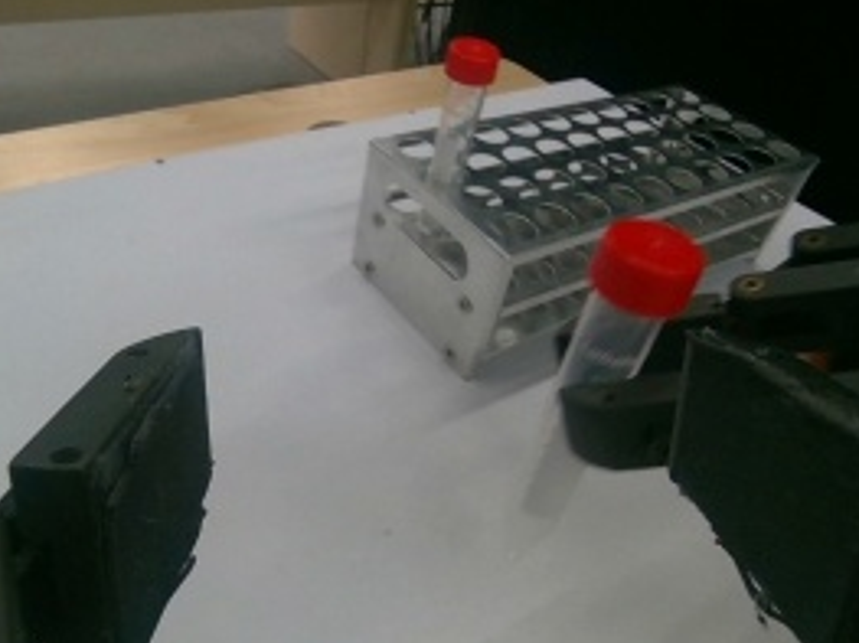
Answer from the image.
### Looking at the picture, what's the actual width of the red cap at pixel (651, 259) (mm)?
19

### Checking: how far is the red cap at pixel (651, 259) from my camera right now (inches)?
5.4

